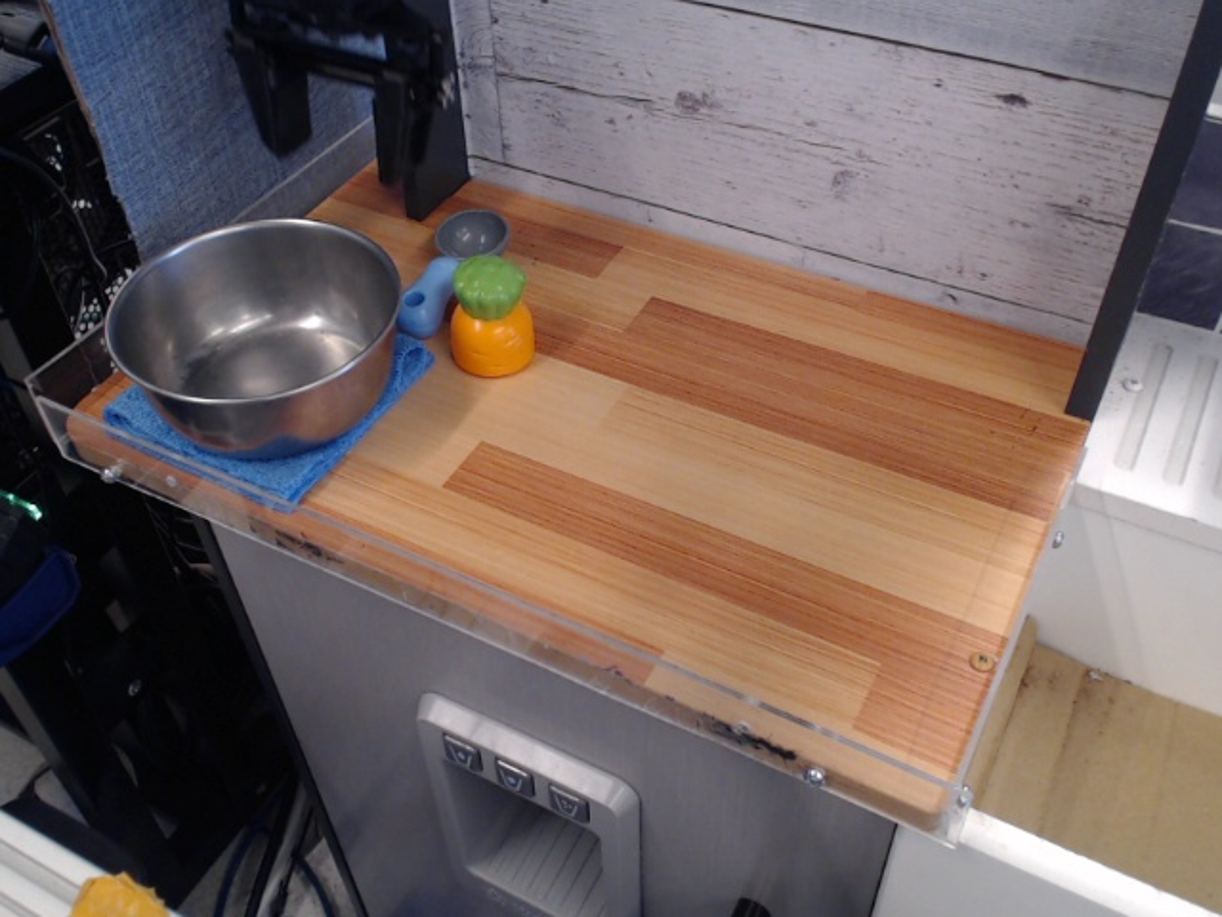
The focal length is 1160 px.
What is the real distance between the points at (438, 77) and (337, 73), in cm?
4.5
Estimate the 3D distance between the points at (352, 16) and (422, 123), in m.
0.05
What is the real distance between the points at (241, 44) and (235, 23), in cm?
1.6
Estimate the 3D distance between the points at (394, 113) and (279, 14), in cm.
5.9
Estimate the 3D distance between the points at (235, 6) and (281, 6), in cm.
2.8
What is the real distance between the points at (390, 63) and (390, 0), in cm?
2.7
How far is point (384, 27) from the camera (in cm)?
45.2
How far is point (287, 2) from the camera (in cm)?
45.5
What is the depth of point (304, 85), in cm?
50.4
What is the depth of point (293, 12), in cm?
45.6
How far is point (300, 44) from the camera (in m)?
0.48
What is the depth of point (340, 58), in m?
0.47
